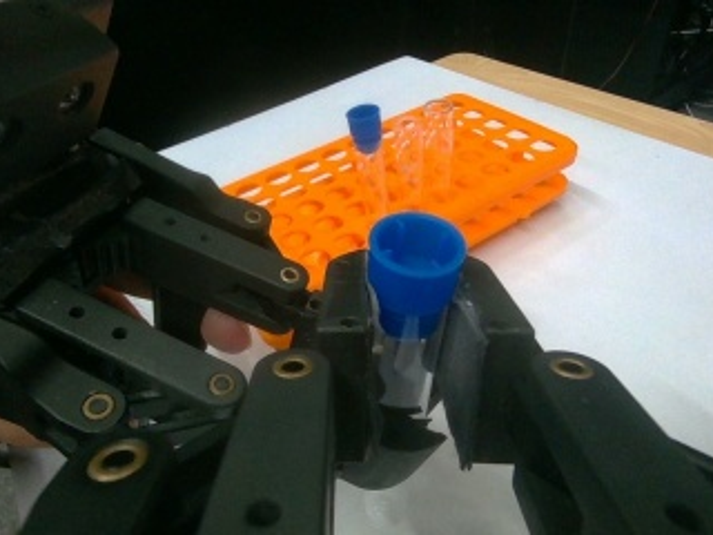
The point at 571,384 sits 7 centimetres from the camera.
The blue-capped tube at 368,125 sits 23 centimetres from the camera.
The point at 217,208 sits 13 centimetres from the camera.
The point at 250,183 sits 33 centimetres from the camera.
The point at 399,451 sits 9 centimetres from the camera.
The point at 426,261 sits 8 centimetres from the camera.
